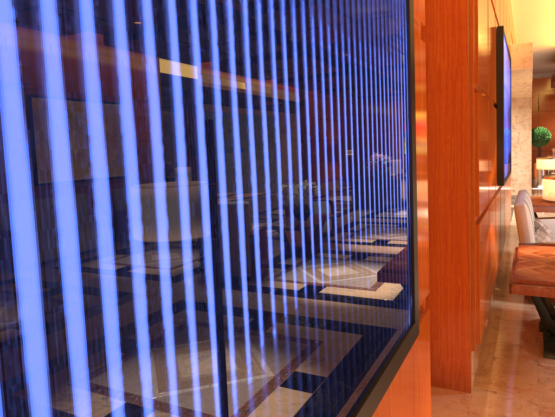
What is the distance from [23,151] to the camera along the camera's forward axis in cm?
24

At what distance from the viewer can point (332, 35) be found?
607mm

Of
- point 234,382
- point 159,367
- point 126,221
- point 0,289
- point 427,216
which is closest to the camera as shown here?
point 0,289

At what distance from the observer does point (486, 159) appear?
135 inches

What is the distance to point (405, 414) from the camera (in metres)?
1.19

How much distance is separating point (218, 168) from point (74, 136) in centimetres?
14

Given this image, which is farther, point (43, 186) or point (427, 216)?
point (427, 216)

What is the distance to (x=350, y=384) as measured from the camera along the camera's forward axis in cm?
67

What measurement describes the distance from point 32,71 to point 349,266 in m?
0.51

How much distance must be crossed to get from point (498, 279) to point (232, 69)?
225 inches

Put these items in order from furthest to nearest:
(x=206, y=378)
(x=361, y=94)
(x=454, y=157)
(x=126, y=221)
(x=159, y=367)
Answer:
(x=454, y=157) > (x=361, y=94) > (x=206, y=378) > (x=159, y=367) > (x=126, y=221)

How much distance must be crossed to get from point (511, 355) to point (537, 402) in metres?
0.65

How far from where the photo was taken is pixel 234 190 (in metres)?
0.41

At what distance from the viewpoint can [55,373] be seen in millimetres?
253

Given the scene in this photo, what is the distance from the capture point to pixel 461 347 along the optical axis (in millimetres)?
2974

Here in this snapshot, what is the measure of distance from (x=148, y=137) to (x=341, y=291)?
400 mm

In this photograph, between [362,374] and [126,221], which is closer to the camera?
[126,221]

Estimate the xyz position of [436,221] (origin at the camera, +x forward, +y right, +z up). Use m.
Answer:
(2.98, 0.98, -0.20)

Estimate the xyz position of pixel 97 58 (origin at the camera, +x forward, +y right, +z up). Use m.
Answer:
(0.28, -0.10, 0.08)

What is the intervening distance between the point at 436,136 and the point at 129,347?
2869 millimetres

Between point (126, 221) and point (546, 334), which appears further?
point (546, 334)

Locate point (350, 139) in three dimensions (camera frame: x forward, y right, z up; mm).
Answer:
(668, 101, 69)

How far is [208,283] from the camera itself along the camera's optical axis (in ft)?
1.22
